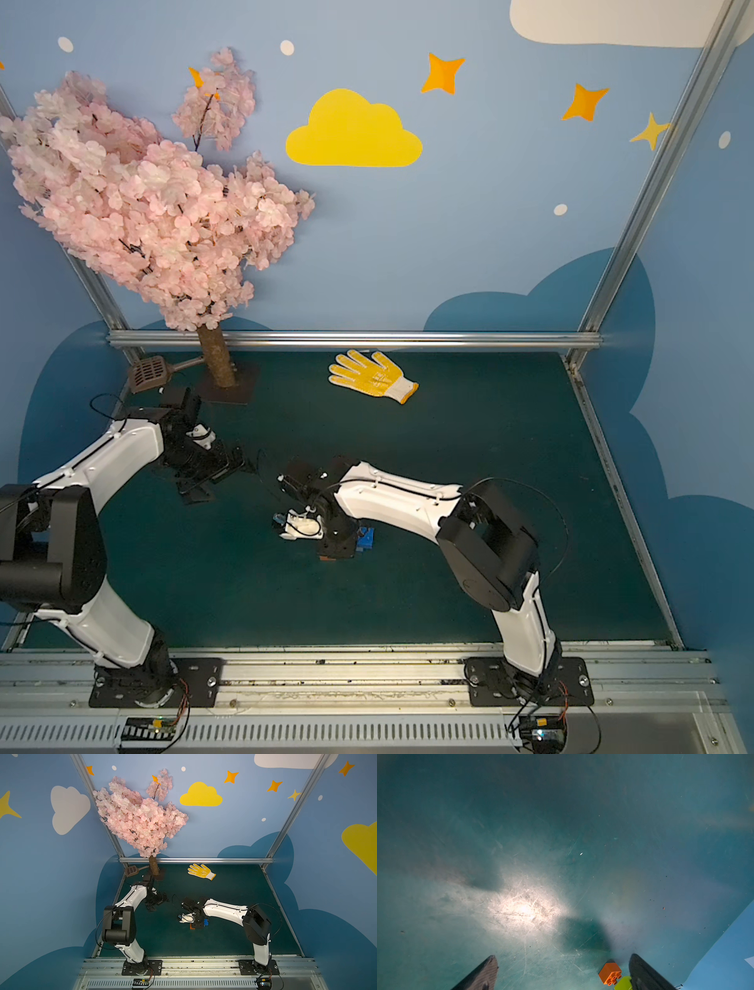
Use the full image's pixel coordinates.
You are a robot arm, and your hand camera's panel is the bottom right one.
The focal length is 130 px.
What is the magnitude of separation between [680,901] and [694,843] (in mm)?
117

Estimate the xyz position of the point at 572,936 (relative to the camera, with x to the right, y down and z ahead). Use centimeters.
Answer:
(1.3, 7.8, 19.0)

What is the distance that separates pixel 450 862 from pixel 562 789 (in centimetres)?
10.5

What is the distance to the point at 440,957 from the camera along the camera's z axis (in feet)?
0.429

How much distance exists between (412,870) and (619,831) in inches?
7.31

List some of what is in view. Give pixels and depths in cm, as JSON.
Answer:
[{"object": "orange brick", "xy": [609, 975], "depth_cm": 25.3}]

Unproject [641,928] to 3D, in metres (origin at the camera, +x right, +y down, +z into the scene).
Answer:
(0.152, 0.091, 0.256)

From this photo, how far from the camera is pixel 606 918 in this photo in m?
0.203

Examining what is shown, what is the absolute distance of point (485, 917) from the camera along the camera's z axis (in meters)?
0.131

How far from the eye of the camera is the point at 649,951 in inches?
12.43

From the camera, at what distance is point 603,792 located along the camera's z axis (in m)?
0.124

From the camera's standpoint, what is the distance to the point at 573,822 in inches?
4.92

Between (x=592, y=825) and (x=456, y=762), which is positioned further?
(x=592, y=825)

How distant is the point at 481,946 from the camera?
0.468ft

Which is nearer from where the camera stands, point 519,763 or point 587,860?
point 519,763

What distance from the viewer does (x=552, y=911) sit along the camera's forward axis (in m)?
0.159

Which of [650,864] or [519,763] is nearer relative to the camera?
[519,763]

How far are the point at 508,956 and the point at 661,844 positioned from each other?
0.793 feet
